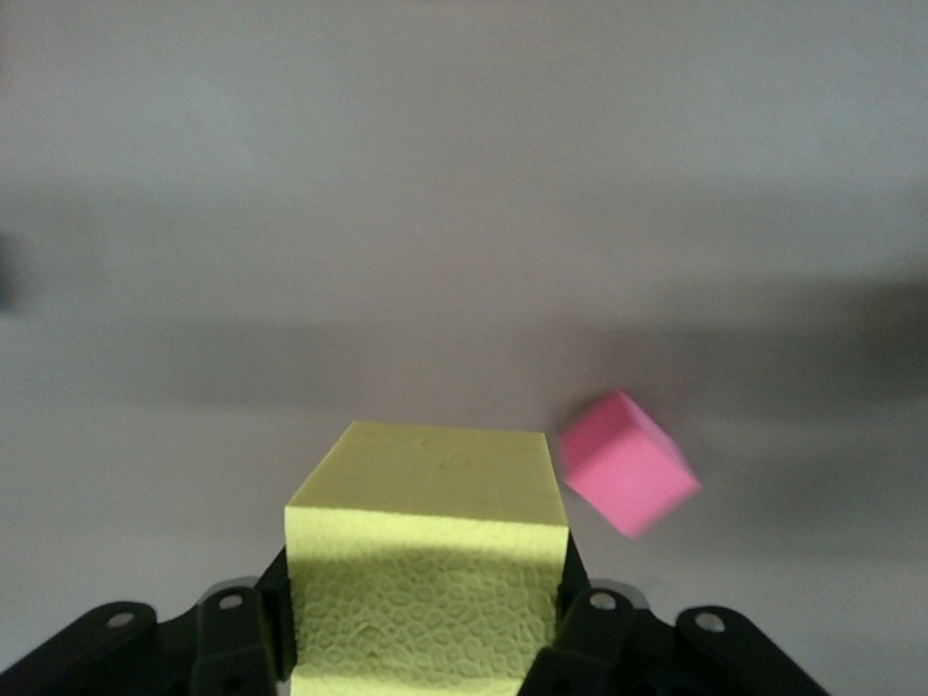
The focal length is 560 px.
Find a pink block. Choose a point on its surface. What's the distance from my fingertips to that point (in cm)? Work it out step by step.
Where the fingertips would meet: at (433, 566), depth ~ 16.4 cm
Pink block: at (624, 464), depth ~ 35.8 cm
Forward = object depth - fingertip depth = 35.8 - 16.4 = 19.4 cm
Right of the fingertips ~ 10.9 cm
Down from the fingertips ~ 0.8 cm
Distance = sqrt(forward**2 + right**2 + down**2) = sqrt(19.4**2 + 10.9**2 + 0.8**2) = 22.3 cm
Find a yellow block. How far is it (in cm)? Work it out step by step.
Pixel: (427, 532)
Edges: (289, 558), (563, 558)
Size in pixels = 563 - 289 = 274 px
Actual size ~ 5.8 cm
Distance = focal length * actual size / size in pixels = 560 * 5.8 / 274 = 11.9 cm
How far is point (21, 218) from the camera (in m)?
0.383
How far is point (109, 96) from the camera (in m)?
0.353
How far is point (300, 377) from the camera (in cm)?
41.1
